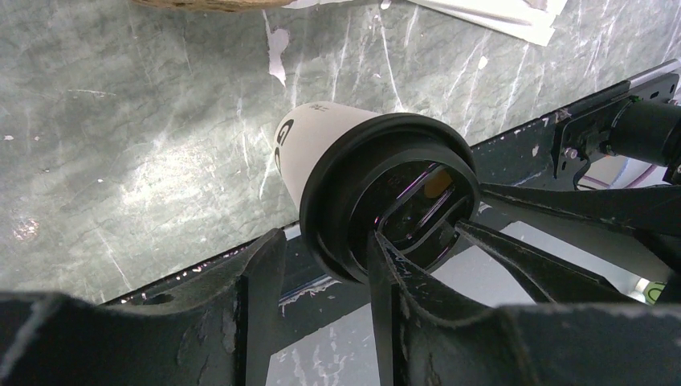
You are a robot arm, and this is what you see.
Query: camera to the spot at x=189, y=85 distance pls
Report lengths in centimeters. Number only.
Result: 20.5
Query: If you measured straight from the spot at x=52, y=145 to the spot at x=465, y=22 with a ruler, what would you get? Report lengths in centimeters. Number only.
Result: 28.8
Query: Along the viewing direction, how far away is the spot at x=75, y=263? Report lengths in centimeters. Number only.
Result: 21.7
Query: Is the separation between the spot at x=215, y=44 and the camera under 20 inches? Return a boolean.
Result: True
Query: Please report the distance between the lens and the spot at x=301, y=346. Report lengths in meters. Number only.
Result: 0.326
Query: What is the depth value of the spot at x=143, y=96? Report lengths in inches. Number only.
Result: 7.8
